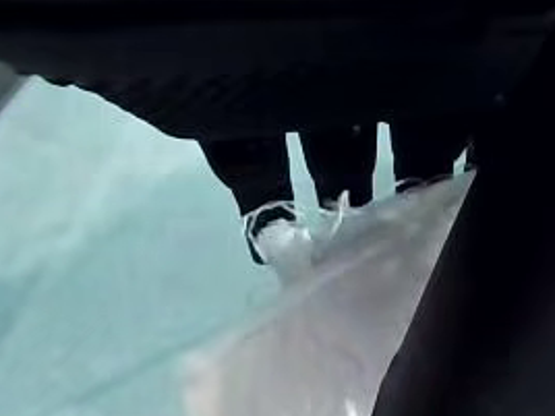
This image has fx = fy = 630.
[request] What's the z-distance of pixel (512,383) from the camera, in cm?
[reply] ~5.9 cm
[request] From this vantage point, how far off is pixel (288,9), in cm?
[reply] ~6.1 cm
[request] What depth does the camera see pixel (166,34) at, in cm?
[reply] ~6.5 cm
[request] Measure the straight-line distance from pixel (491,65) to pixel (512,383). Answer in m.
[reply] ~0.034 m
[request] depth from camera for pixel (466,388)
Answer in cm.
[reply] ~6.3 cm
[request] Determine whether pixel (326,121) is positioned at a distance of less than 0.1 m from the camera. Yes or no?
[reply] yes
